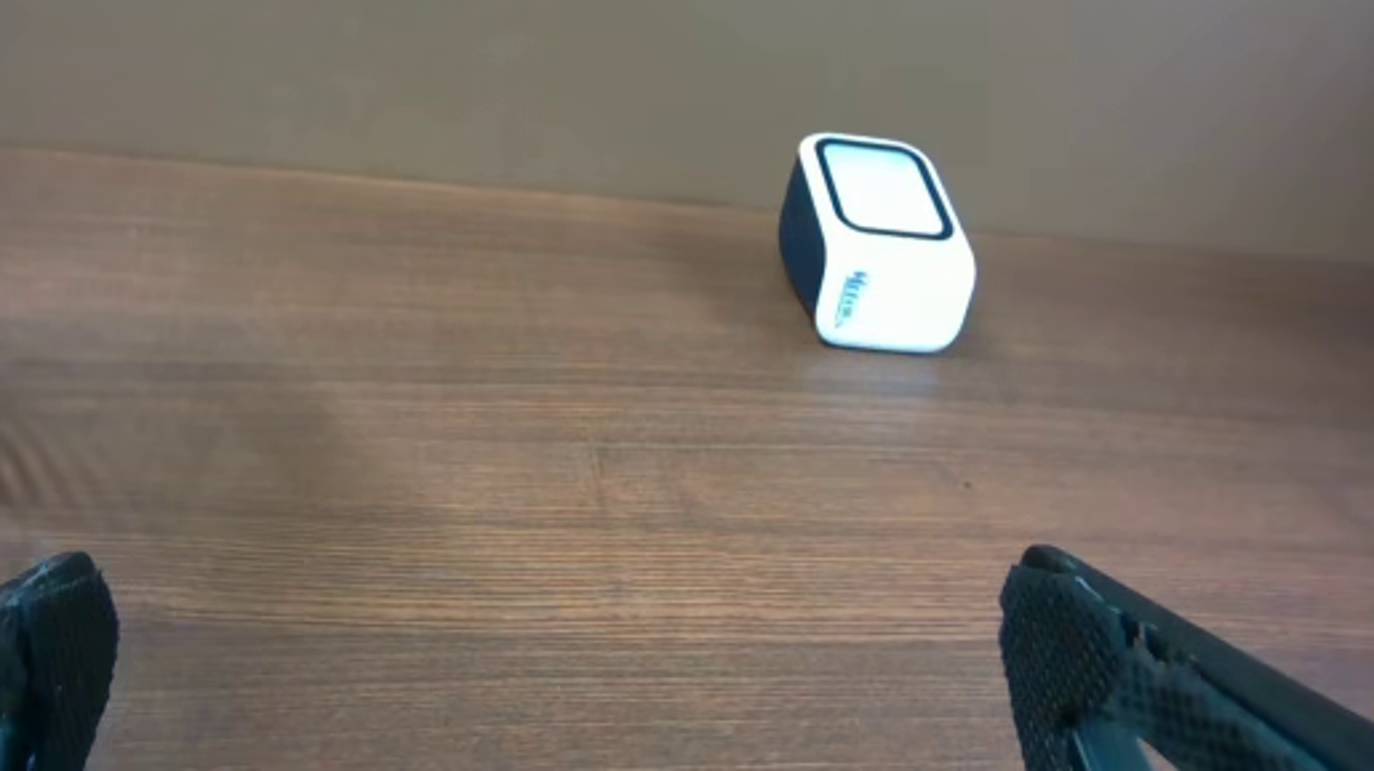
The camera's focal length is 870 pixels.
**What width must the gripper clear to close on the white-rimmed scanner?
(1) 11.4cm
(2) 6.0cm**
(1)

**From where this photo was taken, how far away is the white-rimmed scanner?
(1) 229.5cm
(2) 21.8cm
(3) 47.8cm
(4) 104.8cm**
(3)

